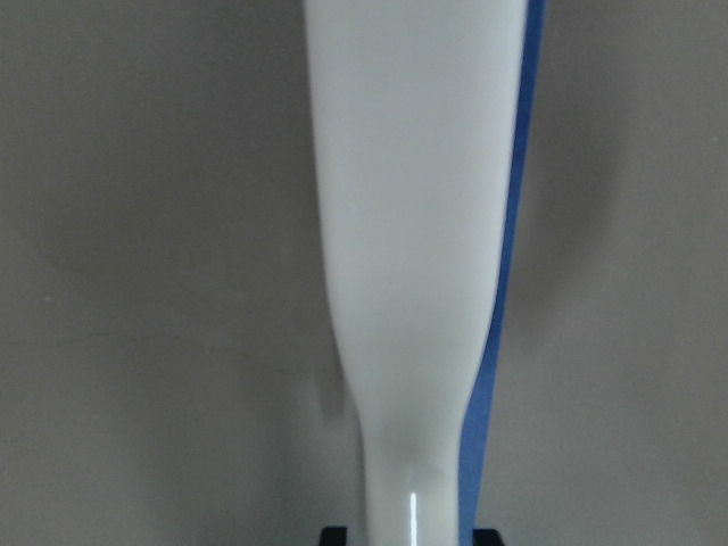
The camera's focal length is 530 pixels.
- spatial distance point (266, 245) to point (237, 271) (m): 0.013
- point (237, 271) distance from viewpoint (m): 0.166
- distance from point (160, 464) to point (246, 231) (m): 0.099
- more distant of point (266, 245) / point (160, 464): point (160, 464)
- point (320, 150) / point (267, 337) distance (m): 0.066
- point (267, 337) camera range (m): 0.176
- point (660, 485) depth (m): 0.209
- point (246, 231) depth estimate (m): 0.161
